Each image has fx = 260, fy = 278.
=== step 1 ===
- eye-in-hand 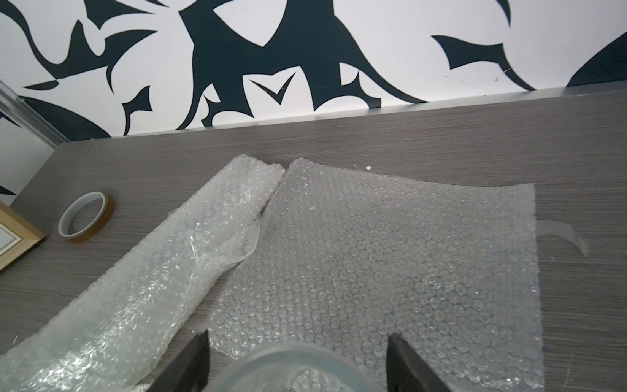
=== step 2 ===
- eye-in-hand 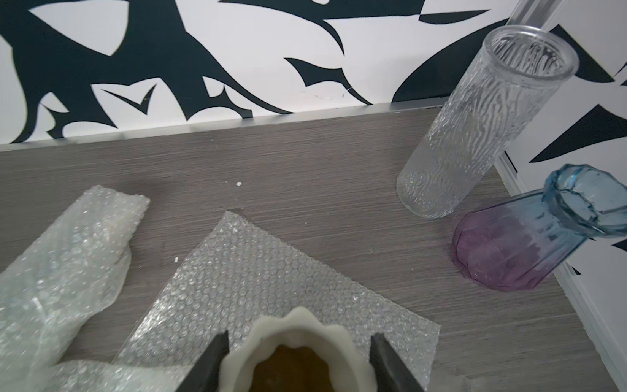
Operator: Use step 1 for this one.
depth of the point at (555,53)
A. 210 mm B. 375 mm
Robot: B. 375 mm
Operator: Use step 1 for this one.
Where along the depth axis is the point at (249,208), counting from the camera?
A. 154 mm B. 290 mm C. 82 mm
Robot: B. 290 mm
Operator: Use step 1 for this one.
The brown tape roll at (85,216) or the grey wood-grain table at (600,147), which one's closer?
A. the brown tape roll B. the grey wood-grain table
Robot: B. the grey wood-grain table
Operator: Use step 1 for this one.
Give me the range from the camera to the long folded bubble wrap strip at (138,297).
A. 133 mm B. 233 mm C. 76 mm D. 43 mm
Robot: B. 233 mm
